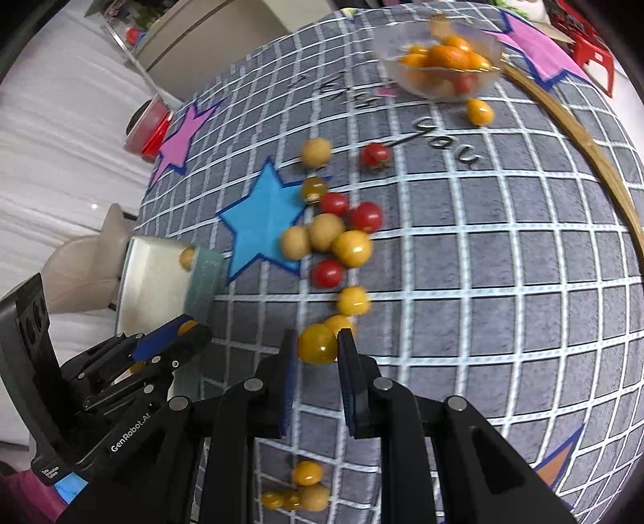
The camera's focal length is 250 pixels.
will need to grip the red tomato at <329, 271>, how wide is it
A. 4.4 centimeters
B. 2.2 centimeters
B.
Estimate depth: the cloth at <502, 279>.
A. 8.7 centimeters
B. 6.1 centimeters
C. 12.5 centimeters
C.
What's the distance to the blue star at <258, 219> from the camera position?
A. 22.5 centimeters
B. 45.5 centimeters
A.
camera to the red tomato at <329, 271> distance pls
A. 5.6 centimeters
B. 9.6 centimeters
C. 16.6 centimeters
C.
